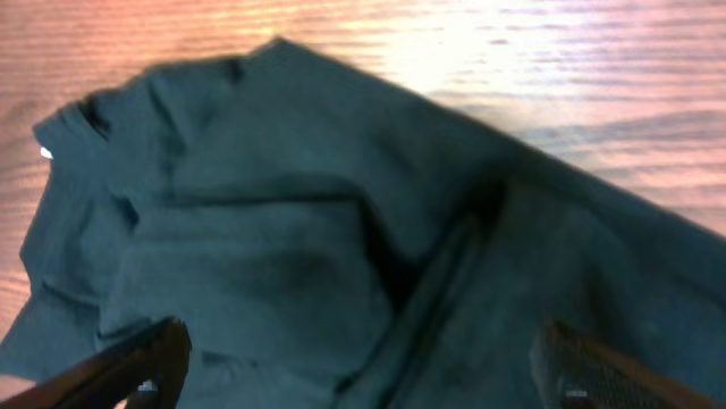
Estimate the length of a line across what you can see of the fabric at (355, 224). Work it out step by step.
Physical size ≈ 34.3 cm
Endpoints: (34, 222), (694, 227)
Apparent size = √((694 - 34)² + (227 - 222)²) = 660 px
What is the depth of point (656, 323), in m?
0.135
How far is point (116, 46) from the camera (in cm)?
20.0
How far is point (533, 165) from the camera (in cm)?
15.0
